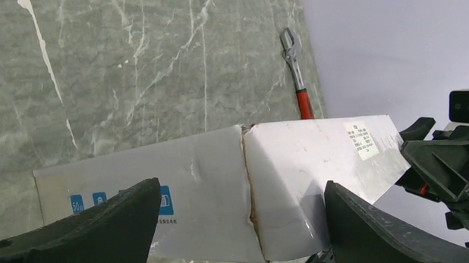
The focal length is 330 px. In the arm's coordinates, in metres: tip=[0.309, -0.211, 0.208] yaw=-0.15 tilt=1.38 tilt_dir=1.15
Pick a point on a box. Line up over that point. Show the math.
Box: at (243, 175)
Spot straight below the gripper: (241, 187)
Offset right in the picture ≈ -0.012 m
Offset up in the picture ≈ 0.001 m
Picture right, in the arm's axes = (cos(yaw), sin(yaw)) = (cos(-0.15), sin(-0.15)) = (0.989, -0.149)
Picture up, in the arm's axes = (-sin(yaw), cos(yaw)) = (0.149, 0.989)
Move = offset right * picture right + offset up * picture up = -0.012 * (0.989, -0.149) + 0.001 * (0.149, 0.989) = (-0.012, 0.003) m
Goal = tip + move = (0.309, -0.211) + (-0.012, 0.003) = (0.297, -0.208) m
Length of the move = sqrt((-0.012)^2 + 0.003^2) = 0.012 m
Lined up before the move (within 0.02 m)? 0.012 < 0.02, so yes
